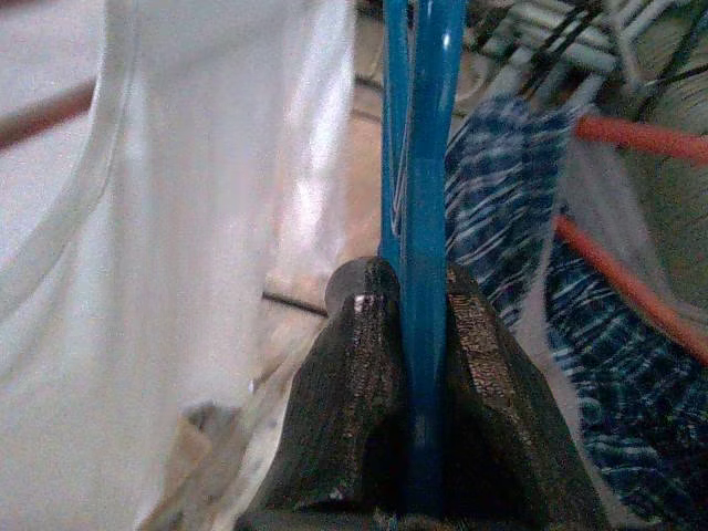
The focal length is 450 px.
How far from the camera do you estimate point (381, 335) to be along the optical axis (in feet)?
0.226

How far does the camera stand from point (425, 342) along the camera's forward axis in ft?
0.220

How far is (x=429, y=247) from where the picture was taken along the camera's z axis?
0.072 m

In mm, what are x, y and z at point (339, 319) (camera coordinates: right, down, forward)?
(-2, 9, 72)

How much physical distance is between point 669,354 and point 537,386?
7.68 inches

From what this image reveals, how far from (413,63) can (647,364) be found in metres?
0.213

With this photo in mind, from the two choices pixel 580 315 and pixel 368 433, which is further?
pixel 580 315

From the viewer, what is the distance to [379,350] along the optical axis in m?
0.067

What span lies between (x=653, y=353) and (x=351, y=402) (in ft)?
0.700

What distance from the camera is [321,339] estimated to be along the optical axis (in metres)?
0.072

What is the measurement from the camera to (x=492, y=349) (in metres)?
0.067

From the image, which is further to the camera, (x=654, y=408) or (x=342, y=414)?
(x=654, y=408)

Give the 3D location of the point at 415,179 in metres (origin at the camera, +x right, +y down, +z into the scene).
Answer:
(0.010, -0.013, 0.073)

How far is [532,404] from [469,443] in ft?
0.033

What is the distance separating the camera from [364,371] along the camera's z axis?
0.064 meters

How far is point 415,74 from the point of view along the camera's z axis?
0.069 m

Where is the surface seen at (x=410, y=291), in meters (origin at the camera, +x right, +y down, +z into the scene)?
(0.009, 0.005, 0.070)

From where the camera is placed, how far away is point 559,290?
230mm

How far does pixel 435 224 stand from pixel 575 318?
189 mm

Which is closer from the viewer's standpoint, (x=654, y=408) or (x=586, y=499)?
(x=586, y=499)
